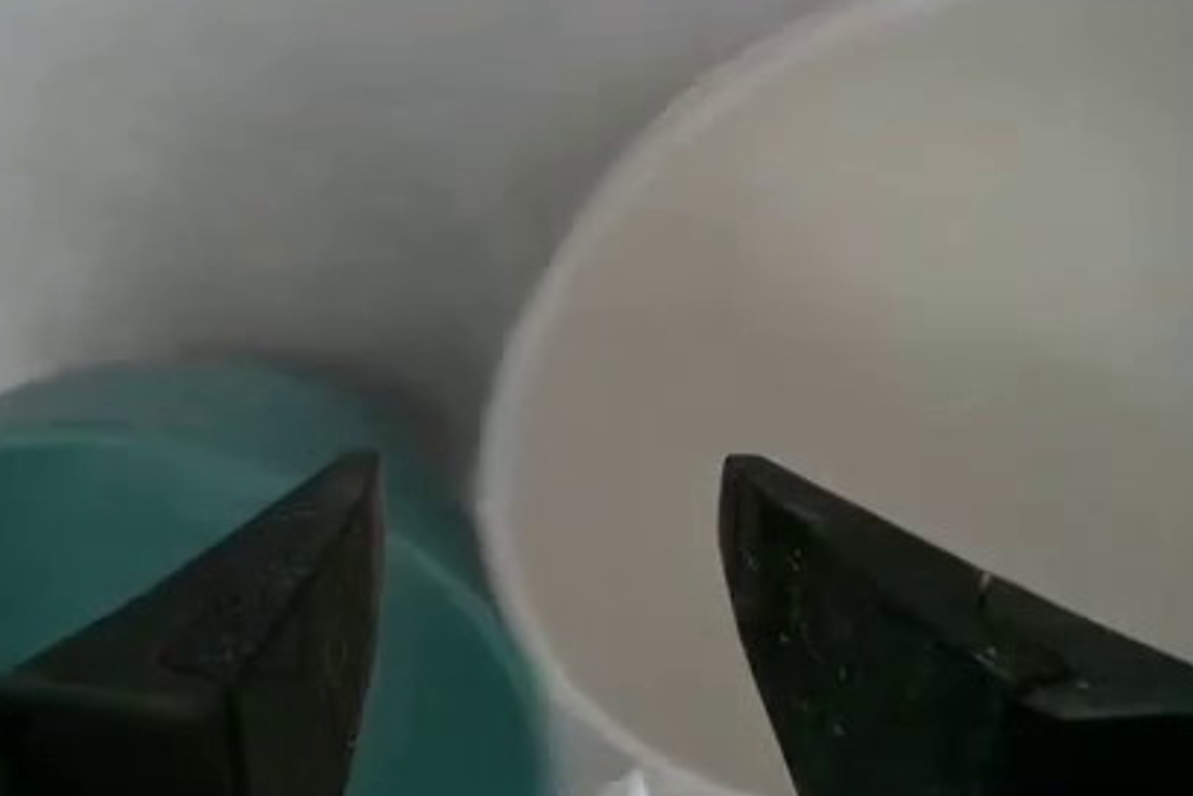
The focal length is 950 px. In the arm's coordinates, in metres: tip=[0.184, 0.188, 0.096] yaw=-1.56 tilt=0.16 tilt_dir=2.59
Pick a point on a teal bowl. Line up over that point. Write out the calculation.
Teal bowl: pixel (83, 481)
Going straight down, the gripper lands at: (557, 188)
Error right in the image ~ -0.108 m
Error up in the image ~ -0.068 m
Image right, in the arm's axes = (cos(yaw), sin(yaw)) = (cos(-1.56), sin(-1.56)) = (0.011, -1.000)
Image up, in the arm's axes = (-sin(yaw), cos(yaw)) = (1.000, 0.011)
Move = error right * image right + error up * image up = -0.108 * (0.011, -1.000) + (-0.068) * (1.000, 0.011) = (-0.069, 0.107) m
Target = tip + move = (0.184, 0.188) + (-0.069, 0.107) = (0.115, 0.295) m
Distance to move = sqrt((-0.069)**2 + 0.107**2) = 0.127 m
Already lined up (within 0.02 m)? 0.127 >= 0.02, so no
